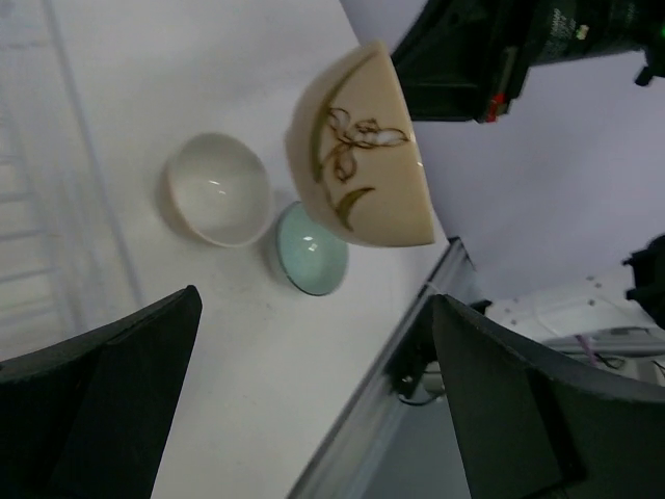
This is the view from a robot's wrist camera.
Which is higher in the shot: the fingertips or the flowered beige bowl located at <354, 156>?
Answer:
The flowered beige bowl located at <354, 156>.
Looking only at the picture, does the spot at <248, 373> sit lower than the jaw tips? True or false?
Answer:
True.
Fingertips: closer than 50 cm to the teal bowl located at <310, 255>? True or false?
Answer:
True.
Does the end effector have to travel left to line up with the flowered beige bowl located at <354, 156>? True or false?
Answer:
False.
